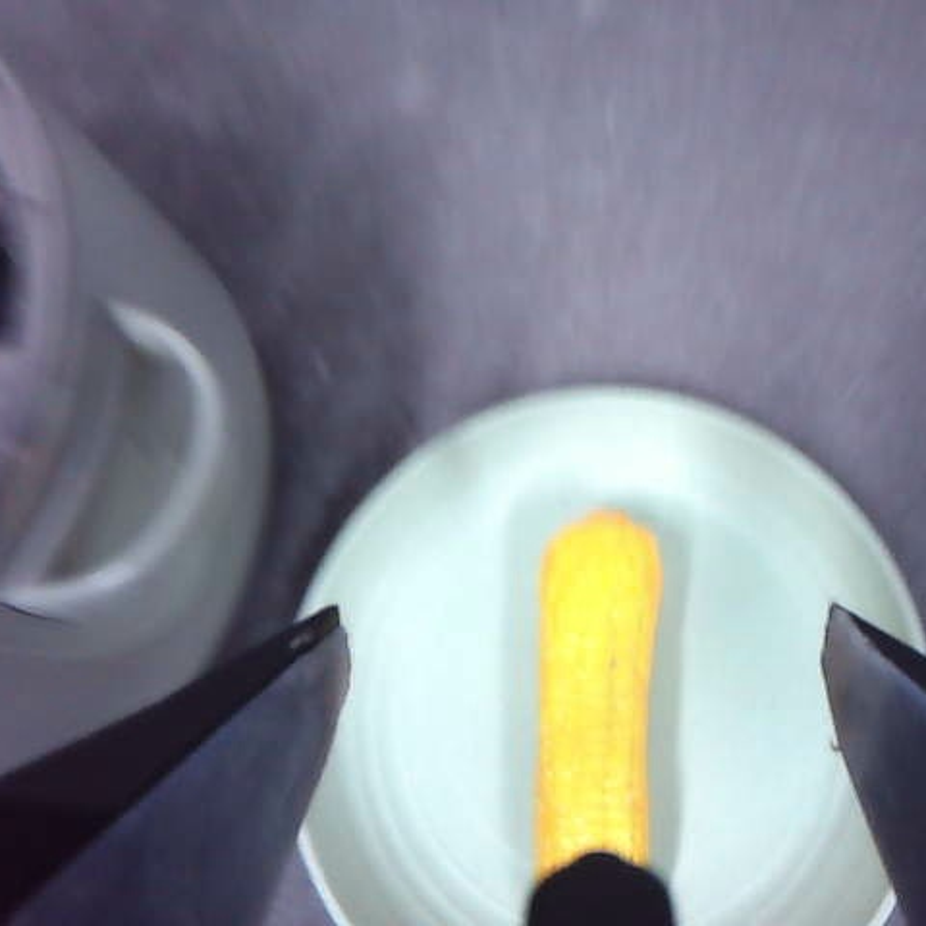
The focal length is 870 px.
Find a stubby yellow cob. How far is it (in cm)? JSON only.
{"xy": [602, 560], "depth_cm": 26.6}
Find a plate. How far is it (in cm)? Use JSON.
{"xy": [419, 824], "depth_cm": 27.9}
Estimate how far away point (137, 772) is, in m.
0.08
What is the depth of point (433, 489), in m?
0.30
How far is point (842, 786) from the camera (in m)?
0.27
